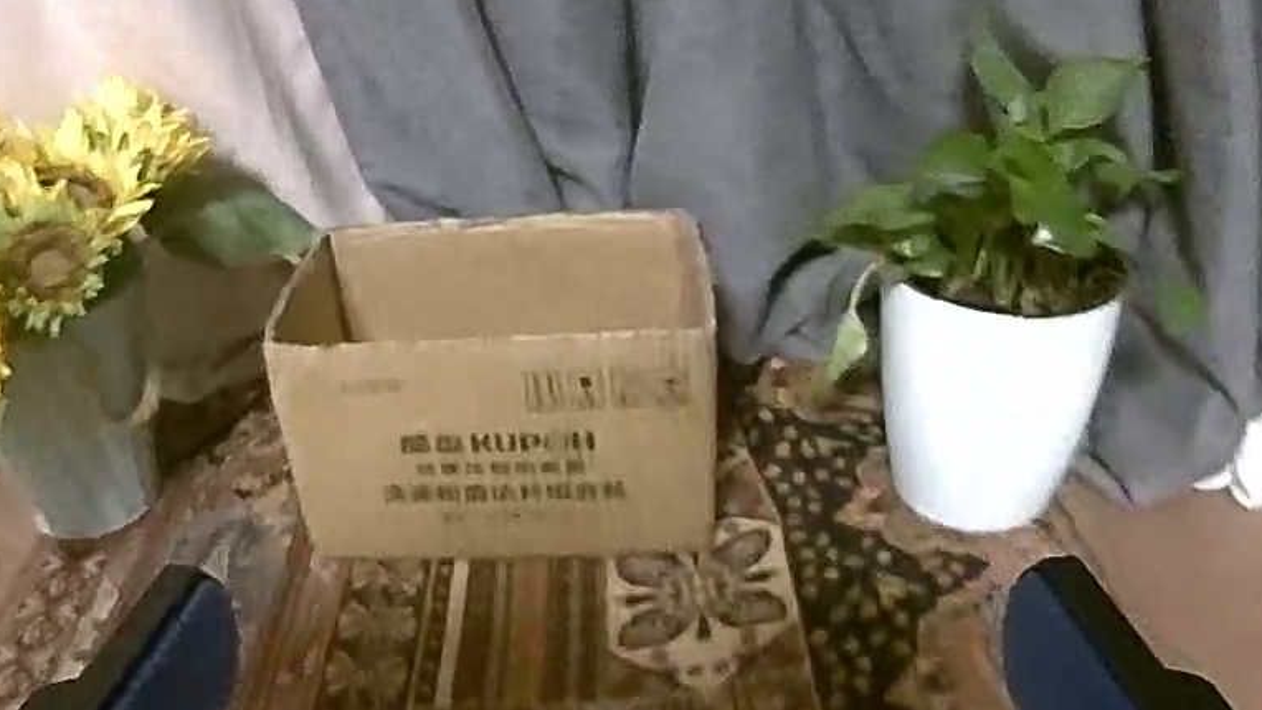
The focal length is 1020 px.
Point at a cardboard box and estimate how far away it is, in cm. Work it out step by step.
Pixel: (512, 385)
Edge pixels: (275, 399), (715, 379)
Span in pixels = √((715 − 275)² + (399 − 379)²) = 440 px
True span ≈ 22.7 cm
Distance from the camera = focal length × true span ÷ span in pixels = 1020 × 22.7 ÷ 440 = 52.6 cm
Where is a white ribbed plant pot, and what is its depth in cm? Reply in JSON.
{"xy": [990, 400], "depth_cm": 50.6}
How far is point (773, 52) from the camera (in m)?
0.565
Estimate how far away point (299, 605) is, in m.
0.530
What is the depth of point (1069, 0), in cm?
49.7
